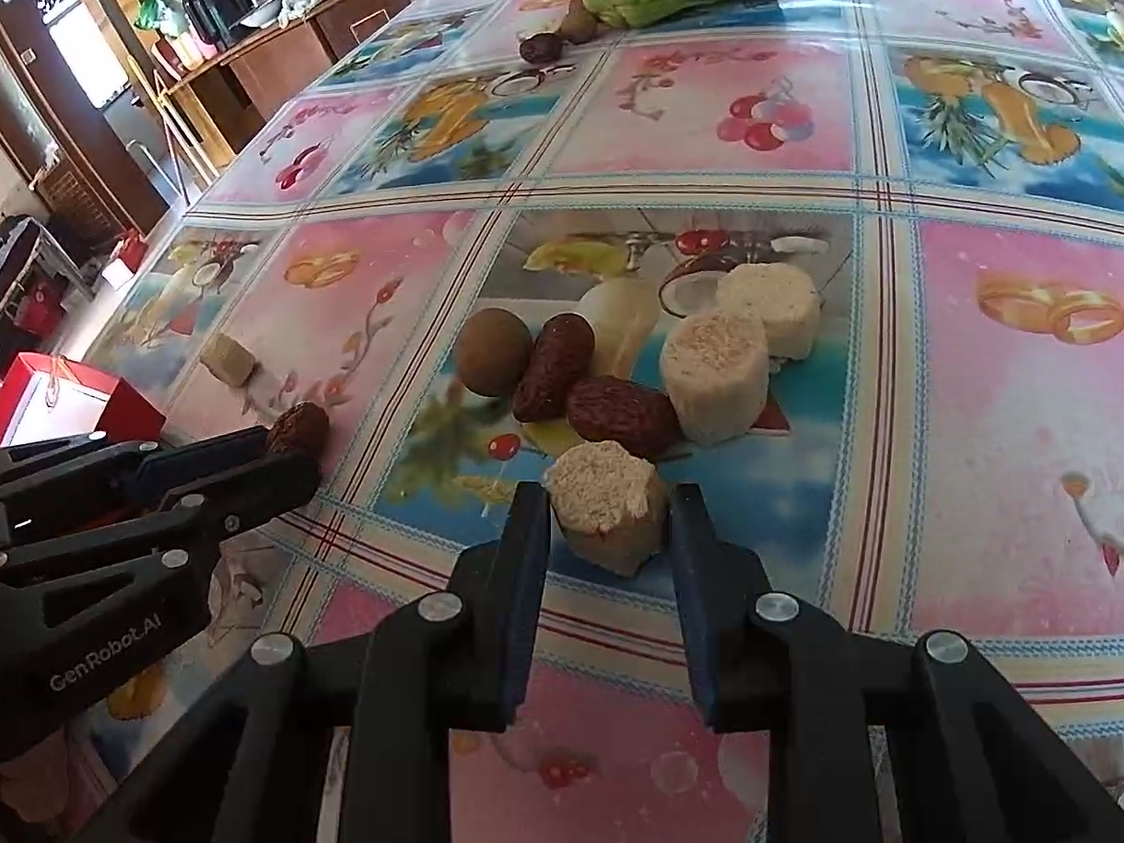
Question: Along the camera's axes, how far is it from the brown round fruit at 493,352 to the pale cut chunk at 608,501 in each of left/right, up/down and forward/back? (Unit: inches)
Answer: 1.2 right, 1.2 down, 1.4 back

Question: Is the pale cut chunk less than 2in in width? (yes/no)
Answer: yes

